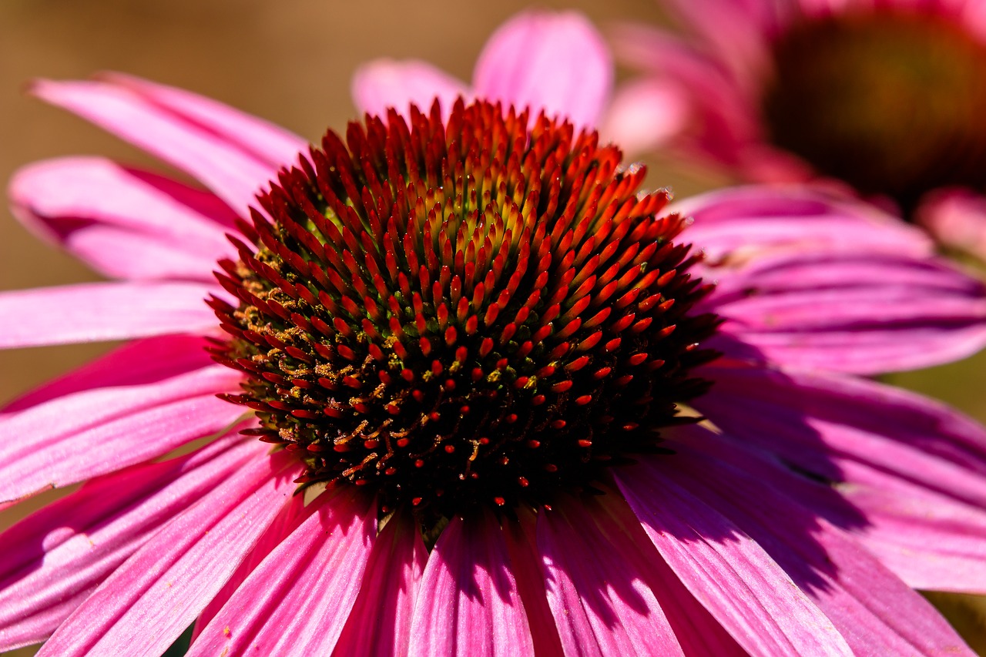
the drooping petal near <179, 566> distance from lens:
9.3 centimeters
the flower disc near <464, 310> distance from lens:
9.4 centimeters
the purple-tinged petal near <806, 544> distance from lens:
10.1 centimeters
point <572, 202> distance from lens:
10.1 centimeters
